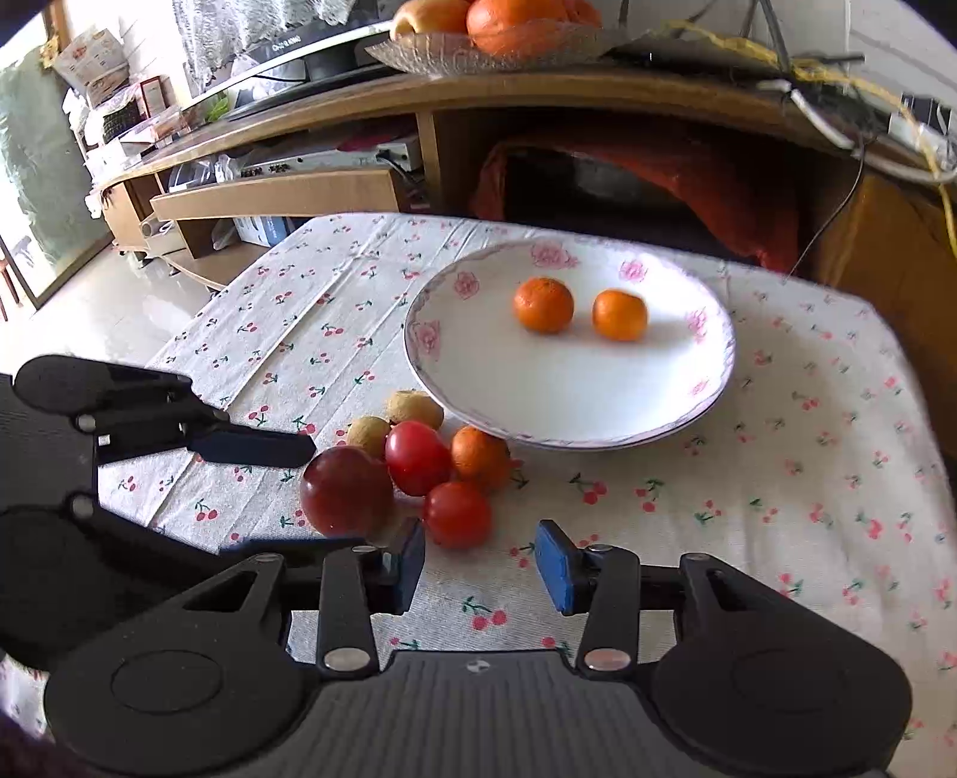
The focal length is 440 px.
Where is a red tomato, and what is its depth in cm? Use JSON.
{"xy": [456, 514], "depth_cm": 17.5}
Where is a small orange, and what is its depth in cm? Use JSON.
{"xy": [619, 314], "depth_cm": 23.6}
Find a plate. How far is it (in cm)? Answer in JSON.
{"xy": [573, 387], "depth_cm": 23.1}
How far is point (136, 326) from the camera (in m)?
1.201
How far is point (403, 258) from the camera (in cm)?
34.4
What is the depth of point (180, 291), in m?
1.180
